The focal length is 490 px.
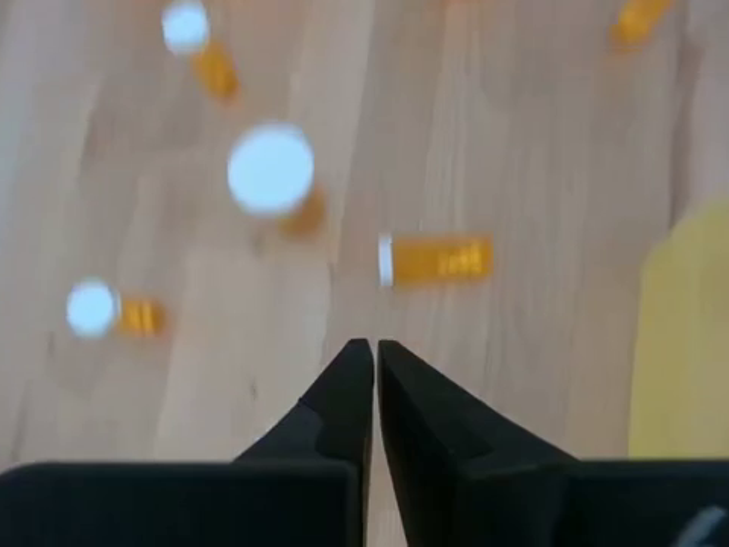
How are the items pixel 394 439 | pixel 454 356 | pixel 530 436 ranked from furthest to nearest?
pixel 454 356, pixel 394 439, pixel 530 436

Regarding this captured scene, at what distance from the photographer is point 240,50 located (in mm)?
330

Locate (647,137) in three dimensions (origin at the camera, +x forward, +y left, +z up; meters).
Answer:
(0.301, -0.167, 0.080)

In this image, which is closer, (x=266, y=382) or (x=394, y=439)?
(x=394, y=439)

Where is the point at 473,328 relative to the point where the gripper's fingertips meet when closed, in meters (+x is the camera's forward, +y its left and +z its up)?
(0.178, -0.059, -0.012)

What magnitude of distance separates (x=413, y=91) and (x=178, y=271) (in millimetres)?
188

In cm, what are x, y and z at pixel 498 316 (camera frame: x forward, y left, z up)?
(28.8, -7.6, -2.5)

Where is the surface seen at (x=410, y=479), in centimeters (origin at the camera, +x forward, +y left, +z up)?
(7.9, -0.7, -3.3)

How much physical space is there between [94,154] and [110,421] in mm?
178

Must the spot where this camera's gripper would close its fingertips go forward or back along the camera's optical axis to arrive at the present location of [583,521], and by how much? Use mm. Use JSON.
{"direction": "back", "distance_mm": 73}

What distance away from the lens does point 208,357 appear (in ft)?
0.96

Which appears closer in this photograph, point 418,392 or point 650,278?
point 418,392

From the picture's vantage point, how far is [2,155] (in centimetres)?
32.7

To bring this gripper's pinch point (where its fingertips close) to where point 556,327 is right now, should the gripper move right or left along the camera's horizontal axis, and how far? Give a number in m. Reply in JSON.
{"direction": "right", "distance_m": 0.105}

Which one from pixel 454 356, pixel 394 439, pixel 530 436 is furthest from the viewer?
pixel 454 356

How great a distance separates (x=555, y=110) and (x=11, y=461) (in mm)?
401

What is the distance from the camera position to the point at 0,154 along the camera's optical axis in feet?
1.07

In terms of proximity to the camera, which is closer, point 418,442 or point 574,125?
point 418,442

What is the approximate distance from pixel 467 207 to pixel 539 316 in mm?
76

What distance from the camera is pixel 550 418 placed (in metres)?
0.28

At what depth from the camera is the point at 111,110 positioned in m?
0.33

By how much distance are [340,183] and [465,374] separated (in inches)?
5.39

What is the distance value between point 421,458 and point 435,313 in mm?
220

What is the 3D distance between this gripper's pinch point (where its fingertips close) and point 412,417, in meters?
0.04

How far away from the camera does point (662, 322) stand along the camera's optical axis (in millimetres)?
282

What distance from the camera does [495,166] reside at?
30.4 centimetres

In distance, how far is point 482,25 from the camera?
322 mm
